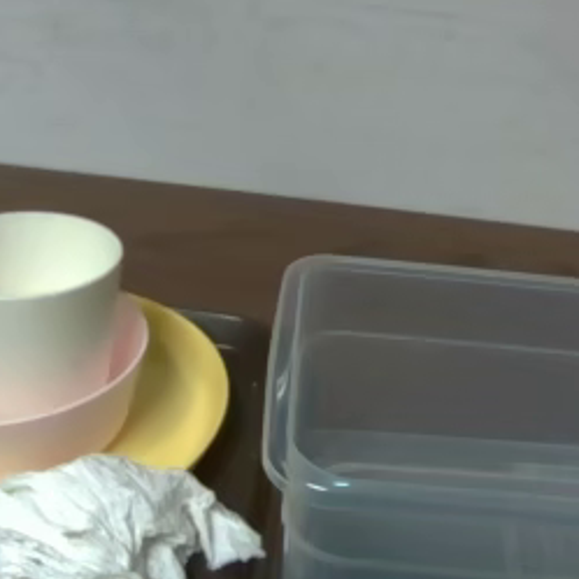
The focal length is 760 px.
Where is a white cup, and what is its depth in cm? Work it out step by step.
Location: (17, 268)
Opposite edges: (5, 215), (70, 404)
Span in the image = √((70 − 5)² + (404 − 215)²) = 200 px
Physical span ≈ 8.7 cm
Distance from the camera = focal length × physical span ÷ span in the image = 760 × 8.7 ÷ 200 = 33.1 cm
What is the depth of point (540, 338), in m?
0.326
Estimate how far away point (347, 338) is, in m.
0.321
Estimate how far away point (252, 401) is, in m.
0.378
